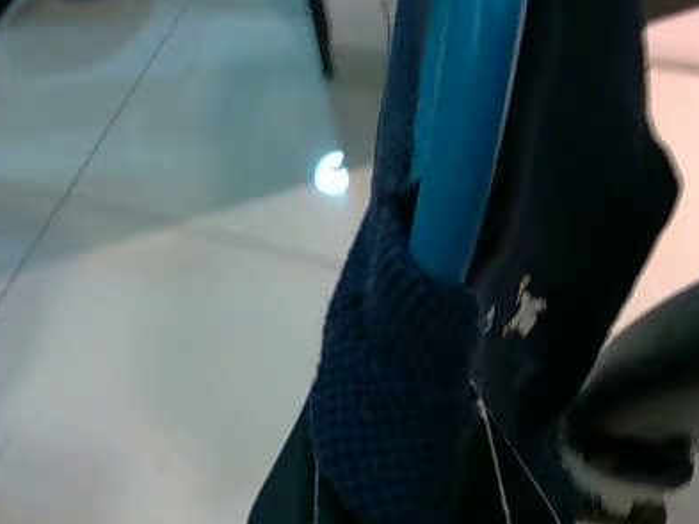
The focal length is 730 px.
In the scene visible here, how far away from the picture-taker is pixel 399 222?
0.229ft

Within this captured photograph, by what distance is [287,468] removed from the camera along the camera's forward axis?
0.07 meters

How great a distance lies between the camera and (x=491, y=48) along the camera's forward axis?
6.8 cm

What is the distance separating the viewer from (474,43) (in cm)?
6.8

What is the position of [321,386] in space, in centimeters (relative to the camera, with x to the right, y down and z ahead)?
(-0.3, 1.2, 7.1)

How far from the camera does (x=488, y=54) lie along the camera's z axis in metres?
0.07

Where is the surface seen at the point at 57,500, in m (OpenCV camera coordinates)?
(-0.377, 0.308, 0.913)

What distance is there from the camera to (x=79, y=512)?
0.90 m

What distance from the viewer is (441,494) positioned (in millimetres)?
68

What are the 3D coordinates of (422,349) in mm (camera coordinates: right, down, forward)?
(7, 8, 66)

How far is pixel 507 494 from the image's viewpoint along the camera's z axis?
7.2 centimetres

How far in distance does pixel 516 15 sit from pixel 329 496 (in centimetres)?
4.9

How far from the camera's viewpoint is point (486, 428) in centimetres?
7.7
